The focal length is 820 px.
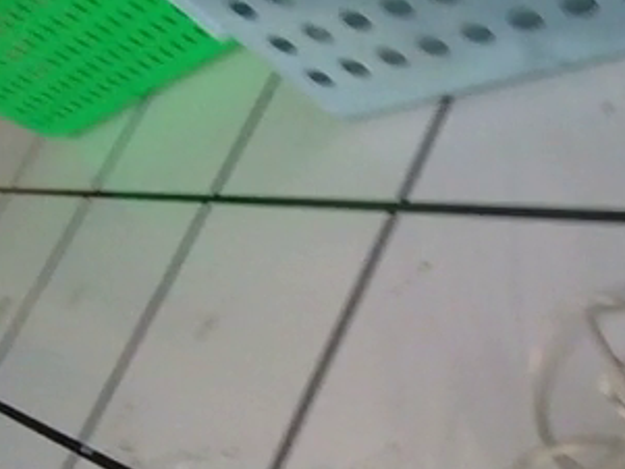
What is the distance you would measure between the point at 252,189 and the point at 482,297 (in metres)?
0.124

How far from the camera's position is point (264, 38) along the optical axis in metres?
0.248

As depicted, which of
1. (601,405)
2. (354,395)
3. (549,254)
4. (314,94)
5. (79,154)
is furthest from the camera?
(79,154)

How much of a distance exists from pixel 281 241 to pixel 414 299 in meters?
0.069

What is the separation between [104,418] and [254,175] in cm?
9.9

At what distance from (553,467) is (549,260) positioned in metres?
0.052

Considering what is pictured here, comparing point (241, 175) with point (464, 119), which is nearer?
point (464, 119)

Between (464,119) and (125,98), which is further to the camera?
(125,98)

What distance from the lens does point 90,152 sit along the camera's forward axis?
16.69 inches

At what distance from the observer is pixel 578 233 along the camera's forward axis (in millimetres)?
187

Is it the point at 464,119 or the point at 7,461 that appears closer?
the point at 464,119

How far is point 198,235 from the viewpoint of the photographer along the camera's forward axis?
1.017 ft

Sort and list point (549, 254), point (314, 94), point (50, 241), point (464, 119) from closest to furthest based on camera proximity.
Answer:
point (549, 254) < point (464, 119) < point (314, 94) < point (50, 241)

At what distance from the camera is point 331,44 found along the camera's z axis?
0.785 ft

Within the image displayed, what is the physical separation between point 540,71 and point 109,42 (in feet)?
0.665

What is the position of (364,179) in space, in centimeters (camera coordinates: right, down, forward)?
(1.6, -1.7, 25.7)

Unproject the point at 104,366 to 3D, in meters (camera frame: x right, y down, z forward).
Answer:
(-0.074, 0.048, 0.306)

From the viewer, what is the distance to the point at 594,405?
160 mm

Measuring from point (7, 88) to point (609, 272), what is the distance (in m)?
0.308

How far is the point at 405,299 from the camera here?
0.709 feet

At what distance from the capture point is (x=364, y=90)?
0.256 m

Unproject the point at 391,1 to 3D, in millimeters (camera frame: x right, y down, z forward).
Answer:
(20, -58, 215)

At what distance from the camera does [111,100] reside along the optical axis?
0.408m
